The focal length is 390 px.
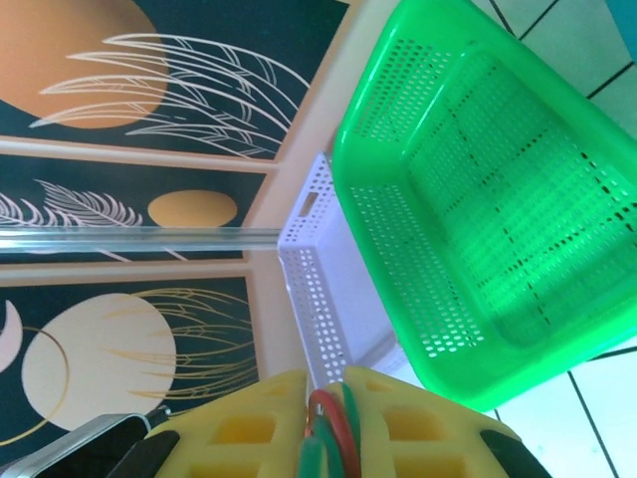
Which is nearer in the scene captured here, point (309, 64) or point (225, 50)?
point (225, 50)

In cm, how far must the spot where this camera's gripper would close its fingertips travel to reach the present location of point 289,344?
81.0

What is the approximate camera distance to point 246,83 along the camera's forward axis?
54.7cm

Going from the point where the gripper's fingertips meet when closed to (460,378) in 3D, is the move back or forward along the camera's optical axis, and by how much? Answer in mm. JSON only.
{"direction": "forward", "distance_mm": 276}

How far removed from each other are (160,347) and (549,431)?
2.207 feet

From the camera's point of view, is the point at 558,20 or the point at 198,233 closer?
the point at 558,20

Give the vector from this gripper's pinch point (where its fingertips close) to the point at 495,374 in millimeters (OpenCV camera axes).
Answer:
(158, 85, 261)

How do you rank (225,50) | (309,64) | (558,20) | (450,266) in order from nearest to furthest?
(558,20), (450,266), (225,50), (309,64)

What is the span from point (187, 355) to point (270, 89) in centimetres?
53.8

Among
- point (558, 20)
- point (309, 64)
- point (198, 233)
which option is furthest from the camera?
point (198, 233)

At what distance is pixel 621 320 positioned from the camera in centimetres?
22.9

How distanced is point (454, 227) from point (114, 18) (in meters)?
0.451

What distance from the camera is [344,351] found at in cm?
69.4

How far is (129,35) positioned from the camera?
45.0 cm

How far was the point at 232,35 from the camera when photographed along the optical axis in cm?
47.6

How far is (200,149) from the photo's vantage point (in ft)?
2.139

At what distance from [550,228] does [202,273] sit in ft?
2.315

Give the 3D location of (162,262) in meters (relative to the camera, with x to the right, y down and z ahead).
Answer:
(-0.338, 0.042, 0.853)

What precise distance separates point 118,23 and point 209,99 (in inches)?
5.80

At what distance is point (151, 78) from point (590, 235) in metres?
0.525

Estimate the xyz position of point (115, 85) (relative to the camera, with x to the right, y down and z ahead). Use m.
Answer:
(-0.263, -0.205, 0.506)

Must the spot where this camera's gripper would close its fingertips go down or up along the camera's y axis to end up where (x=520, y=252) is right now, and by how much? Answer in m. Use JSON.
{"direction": "up", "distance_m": 0.025}

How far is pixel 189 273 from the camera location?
866 mm

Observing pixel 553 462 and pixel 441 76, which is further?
pixel 441 76

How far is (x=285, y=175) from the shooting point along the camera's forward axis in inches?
30.27

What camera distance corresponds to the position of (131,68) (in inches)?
19.23

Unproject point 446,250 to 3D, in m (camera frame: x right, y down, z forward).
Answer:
(0.155, 0.009, 0.474)
